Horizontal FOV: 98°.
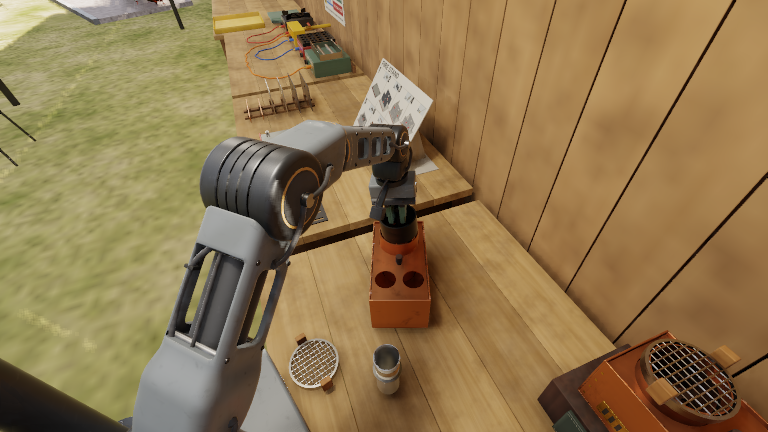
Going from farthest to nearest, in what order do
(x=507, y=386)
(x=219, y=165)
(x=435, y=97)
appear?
1. (x=435, y=97)
2. (x=507, y=386)
3. (x=219, y=165)

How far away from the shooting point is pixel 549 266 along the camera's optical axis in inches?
35.68

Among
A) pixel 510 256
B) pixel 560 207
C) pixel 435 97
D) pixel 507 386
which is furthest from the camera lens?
pixel 435 97

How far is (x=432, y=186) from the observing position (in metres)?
1.142

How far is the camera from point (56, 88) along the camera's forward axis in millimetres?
4072

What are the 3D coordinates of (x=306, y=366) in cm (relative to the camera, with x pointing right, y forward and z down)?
(-16.8, 73.3, 32.7)

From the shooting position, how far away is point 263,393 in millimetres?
572

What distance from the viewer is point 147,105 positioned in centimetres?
363.2

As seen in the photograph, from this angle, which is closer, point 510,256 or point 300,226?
point 300,226

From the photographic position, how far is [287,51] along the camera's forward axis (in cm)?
212.4

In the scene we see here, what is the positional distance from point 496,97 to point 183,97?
392.8cm

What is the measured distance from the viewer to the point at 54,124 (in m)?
3.378

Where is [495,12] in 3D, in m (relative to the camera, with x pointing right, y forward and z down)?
(0.276, 0.838, -0.504)

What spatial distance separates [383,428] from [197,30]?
7.021 metres

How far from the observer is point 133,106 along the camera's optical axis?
142.74 inches

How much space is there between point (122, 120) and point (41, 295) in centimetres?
219.5

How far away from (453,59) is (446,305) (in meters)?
0.756

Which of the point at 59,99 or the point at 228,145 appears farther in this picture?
the point at 59,99

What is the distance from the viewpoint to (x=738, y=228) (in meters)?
0.493

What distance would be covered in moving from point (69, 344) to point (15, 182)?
1.927 m

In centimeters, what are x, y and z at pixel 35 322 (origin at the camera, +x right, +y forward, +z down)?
(-179.9, 174.5, 55.0)

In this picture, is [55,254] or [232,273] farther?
[55,254]

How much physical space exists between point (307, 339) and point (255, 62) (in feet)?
6.277
